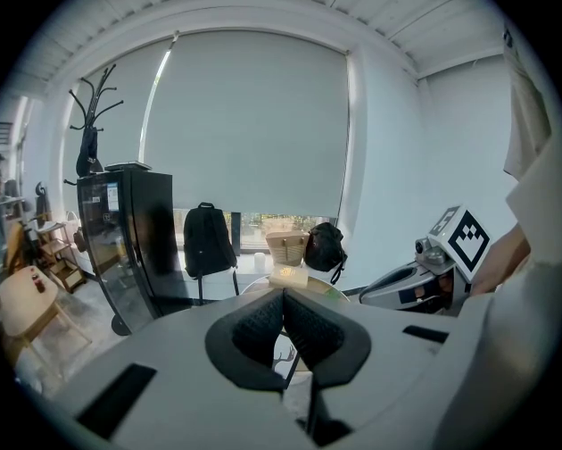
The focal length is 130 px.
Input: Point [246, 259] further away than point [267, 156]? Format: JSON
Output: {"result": true}
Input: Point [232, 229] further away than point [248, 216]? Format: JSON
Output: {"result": false}
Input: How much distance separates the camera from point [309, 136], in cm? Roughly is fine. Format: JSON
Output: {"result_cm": 100}
